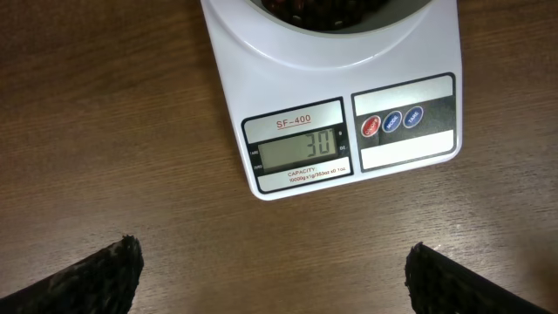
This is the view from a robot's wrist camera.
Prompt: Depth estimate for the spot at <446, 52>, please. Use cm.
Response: About 17.8 centimeters.

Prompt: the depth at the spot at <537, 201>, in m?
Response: About 0.221 meters.

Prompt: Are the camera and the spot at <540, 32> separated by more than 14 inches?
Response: Nope.

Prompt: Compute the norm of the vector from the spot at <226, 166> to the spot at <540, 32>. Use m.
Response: About 0.243 meters.

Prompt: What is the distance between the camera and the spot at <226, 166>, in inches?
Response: About 8.5 inches.

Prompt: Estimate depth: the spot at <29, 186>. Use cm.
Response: About 21.7 centimeters.

